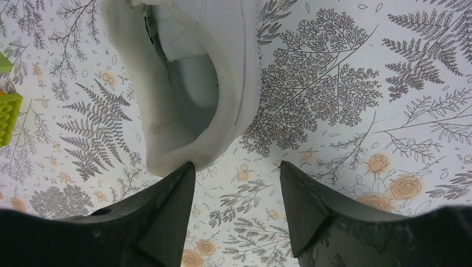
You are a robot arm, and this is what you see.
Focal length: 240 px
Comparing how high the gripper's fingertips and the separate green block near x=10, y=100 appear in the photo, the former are lower.
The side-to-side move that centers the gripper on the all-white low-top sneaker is 3.2 cm to the left.
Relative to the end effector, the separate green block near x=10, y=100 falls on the left.
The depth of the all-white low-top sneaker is 18.1 cm.
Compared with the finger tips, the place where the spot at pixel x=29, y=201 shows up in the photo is lower.
